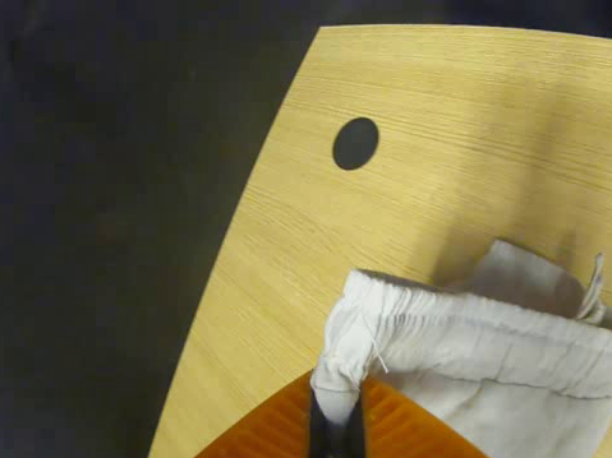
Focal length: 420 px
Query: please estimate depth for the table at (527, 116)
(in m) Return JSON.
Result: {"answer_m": 0.258}
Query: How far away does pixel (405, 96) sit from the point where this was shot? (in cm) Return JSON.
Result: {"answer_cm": 34.3}
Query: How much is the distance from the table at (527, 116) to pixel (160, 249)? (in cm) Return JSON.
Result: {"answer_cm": 37.3}
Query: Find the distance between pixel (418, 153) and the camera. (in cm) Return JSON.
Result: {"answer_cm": 32.3}
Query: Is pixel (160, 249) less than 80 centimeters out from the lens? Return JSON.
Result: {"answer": true}
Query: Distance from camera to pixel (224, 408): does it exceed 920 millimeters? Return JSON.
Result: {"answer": false}
